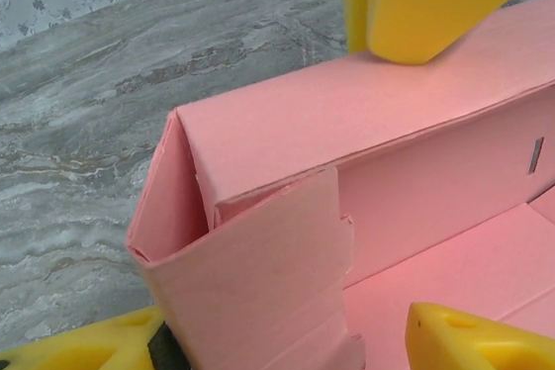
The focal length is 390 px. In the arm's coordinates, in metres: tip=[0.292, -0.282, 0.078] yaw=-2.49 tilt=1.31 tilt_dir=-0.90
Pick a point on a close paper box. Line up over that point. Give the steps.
Close paper box: at (328, 195)
Going straight down, the gripper lands at: (296, 324)
Gap right in the image ≈ 0.009 m
Gap up in the image ≈ 0.006 m
Image right, in the arm's axes = (cos(yaw), sin(yaw)) = (cos(-2.49), sin(-2.49)) = (-0.795, -0.606)
Image up, in the arm's axes = (-sin(yaw), cos(yaw)) = (0.606, -0.795)
Move = gap right × image right + gap up × image up = 0.009 × (-0.795, -0.606) + 0.006 × (0.606, -0.795) = (-0.004, -0.010) m
Target = tip + move = (0.292, -0.282) + (-0.004, -0.010) = (0.288, -0.292) m
Distance to move = √((-0.004)² + (-0.010)²) = 0.011 m
Lined up before moving (within 0.02 m)? 0.011 < 0.02, so yes
